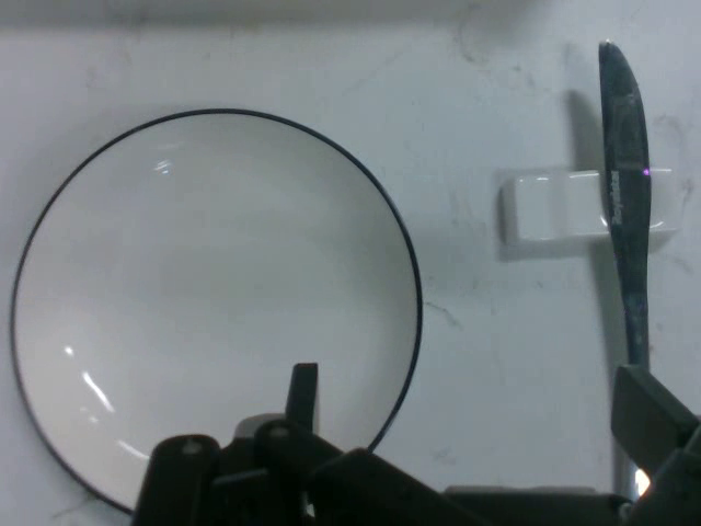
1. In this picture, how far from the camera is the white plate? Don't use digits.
Thirty-one centimetres
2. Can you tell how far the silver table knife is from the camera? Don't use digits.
Twenty-eight centimetres
